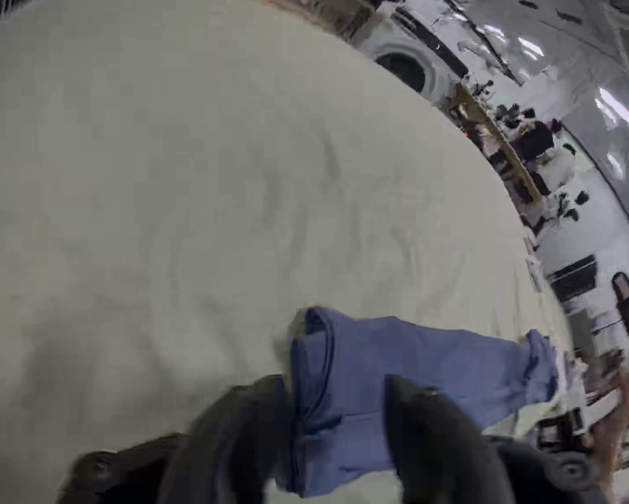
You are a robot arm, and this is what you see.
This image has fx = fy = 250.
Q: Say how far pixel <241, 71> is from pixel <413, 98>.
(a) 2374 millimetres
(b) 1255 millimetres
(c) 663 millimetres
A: c
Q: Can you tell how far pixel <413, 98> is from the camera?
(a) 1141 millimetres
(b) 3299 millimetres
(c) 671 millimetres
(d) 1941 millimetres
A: c
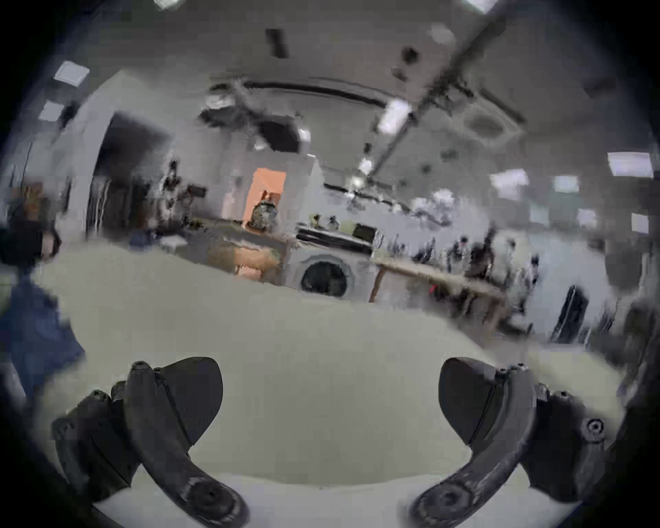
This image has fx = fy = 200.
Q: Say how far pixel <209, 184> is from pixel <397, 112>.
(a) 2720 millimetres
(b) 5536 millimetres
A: b
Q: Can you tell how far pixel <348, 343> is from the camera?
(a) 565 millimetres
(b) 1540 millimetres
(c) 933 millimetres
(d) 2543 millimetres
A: a
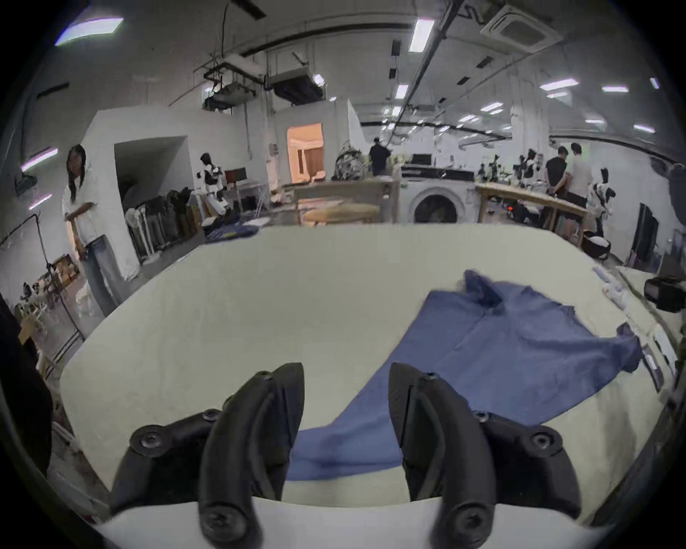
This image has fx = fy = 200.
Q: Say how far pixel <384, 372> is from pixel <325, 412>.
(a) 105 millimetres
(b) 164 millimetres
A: a
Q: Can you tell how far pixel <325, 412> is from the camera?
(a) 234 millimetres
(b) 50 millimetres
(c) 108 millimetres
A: a
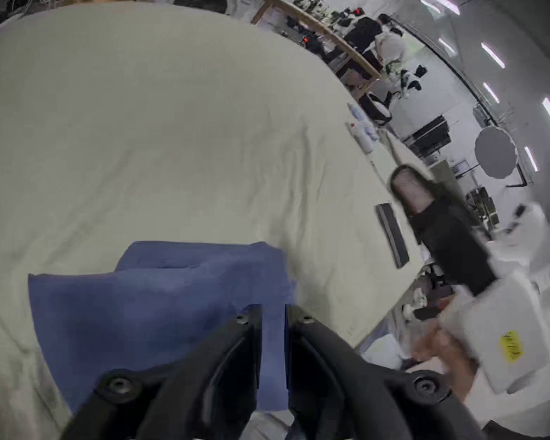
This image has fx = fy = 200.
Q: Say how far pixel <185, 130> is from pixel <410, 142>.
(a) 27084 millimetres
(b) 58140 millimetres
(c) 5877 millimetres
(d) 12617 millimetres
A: c
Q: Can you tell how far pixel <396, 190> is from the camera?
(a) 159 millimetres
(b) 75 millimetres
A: a
